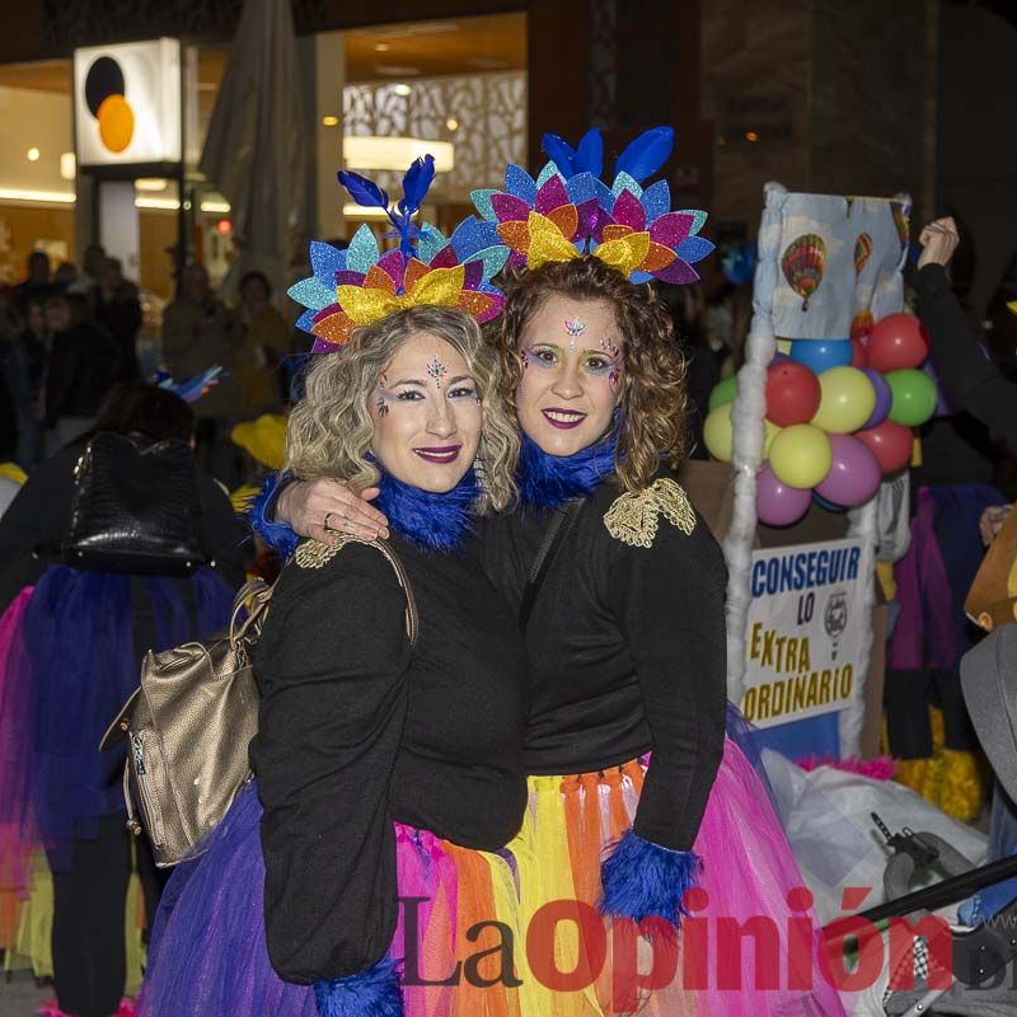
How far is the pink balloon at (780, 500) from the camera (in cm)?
550.0
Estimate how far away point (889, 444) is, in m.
5.82
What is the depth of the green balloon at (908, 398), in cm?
579.7
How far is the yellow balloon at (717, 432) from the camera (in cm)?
566.0
